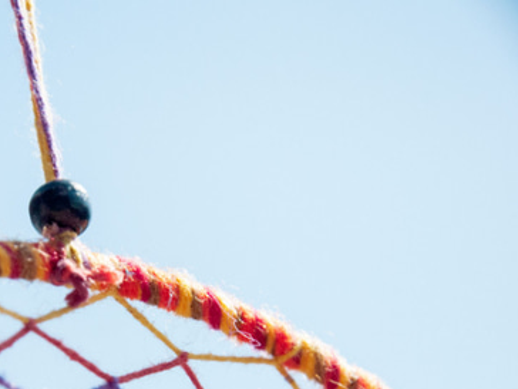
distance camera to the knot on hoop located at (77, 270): 17.5 cm
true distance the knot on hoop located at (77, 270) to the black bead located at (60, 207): 1.1 cm
